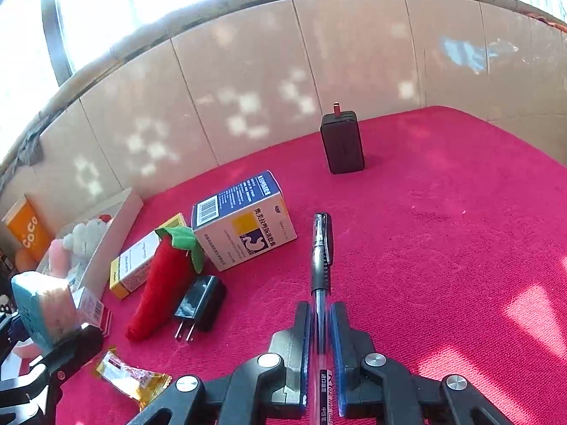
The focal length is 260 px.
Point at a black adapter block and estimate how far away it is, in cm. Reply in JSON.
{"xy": [342, 142], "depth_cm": 27.7}
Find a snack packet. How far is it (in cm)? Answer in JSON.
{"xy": [134, 379], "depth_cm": 13.8}
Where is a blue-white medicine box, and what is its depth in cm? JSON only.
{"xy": [244, 219], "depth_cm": 20.8}
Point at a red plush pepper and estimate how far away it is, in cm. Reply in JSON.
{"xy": [167, 279], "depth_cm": 19.5}
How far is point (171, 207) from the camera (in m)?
0.362
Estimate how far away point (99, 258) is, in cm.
25.6
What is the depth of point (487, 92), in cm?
42.8
